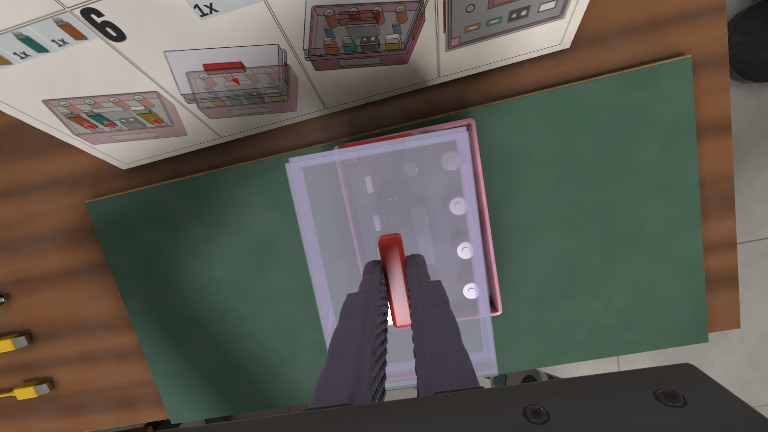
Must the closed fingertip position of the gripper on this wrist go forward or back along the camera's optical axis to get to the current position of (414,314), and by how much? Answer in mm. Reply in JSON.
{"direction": "back", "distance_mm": 76}

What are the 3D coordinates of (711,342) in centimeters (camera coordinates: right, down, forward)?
(108.8, 42.0, 109.9)

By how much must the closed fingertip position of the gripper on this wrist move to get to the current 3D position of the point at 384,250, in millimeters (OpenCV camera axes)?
(-8, -17, -18)

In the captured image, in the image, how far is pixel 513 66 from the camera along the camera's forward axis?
28.5 cm

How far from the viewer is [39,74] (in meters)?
0.213

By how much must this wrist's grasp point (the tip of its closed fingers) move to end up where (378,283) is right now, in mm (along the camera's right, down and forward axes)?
(-11, -3, -39)

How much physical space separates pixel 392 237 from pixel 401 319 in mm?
50

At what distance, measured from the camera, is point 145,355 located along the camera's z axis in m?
0.354

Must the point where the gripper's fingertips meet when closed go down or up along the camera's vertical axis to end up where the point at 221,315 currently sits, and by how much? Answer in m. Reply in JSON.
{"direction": "down", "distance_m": 0.065}

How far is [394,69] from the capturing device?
263 mm

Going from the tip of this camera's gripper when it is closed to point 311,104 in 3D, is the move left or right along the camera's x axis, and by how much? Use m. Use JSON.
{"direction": "left", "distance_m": 0.070}

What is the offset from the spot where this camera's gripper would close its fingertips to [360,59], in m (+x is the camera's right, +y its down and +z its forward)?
(-0.026, -0.154, 0.043)

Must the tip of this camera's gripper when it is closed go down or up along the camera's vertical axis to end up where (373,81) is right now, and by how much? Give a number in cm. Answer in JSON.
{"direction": "up", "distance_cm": 14.7}

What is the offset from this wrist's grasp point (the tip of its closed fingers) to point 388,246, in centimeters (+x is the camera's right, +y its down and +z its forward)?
(-0.5, -2.0, -1.8)

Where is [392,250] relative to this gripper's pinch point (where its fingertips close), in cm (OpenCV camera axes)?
(-0.3, -1.7, -1.8)

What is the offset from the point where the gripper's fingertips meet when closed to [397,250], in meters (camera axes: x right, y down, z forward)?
(0.000, -0.017, -0.018)

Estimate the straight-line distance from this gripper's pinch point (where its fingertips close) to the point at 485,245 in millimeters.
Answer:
101

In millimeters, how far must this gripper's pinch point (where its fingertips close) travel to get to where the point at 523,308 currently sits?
174
